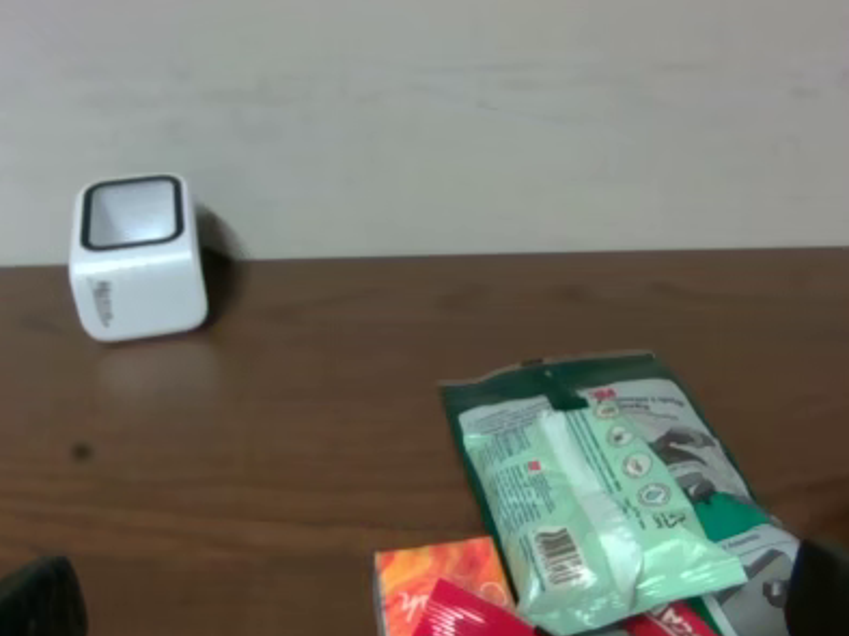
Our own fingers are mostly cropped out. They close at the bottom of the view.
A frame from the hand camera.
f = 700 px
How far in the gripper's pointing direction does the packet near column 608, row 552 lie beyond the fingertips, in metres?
about 0.133 metres

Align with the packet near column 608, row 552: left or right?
right

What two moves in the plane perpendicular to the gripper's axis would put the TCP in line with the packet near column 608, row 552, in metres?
right: 0.068 metres, down: 0.103 metres

